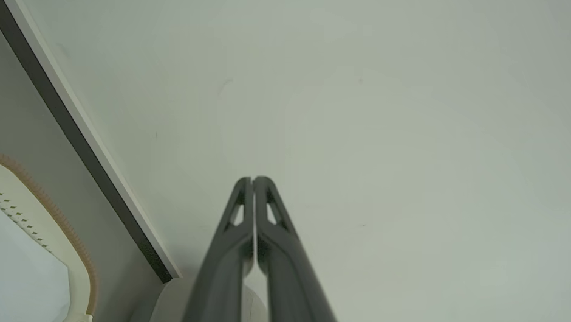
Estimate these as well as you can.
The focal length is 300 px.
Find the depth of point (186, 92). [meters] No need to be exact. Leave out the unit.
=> 0.55
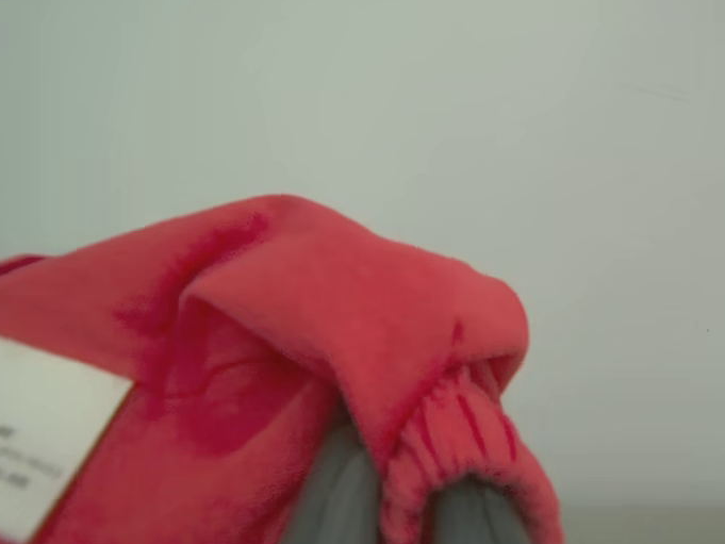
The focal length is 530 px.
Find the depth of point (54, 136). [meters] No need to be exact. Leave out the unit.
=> 0.60
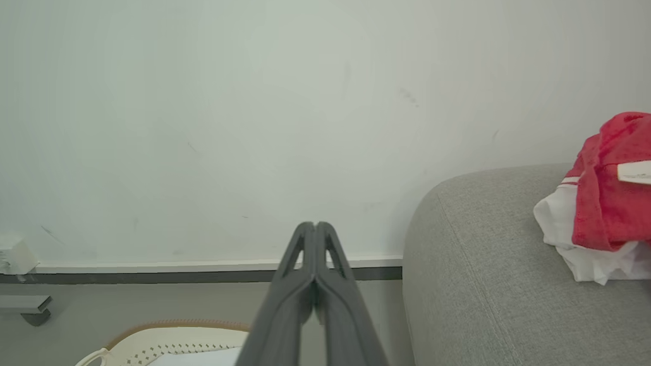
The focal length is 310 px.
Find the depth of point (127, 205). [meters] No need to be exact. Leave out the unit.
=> 0.71
